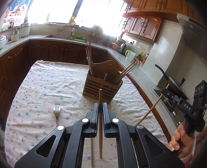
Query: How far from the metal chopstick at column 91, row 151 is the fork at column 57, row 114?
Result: 6.8 inches
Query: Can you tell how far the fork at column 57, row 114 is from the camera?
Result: 9.5 inches
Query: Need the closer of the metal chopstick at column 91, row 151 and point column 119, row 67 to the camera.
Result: The metal chopstick at column 91, row 151
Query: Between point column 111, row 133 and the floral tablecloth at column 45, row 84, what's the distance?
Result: 15.4 inches
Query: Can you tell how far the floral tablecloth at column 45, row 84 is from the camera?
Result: 13.1 inches
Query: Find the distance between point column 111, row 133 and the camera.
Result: 2.4 inches
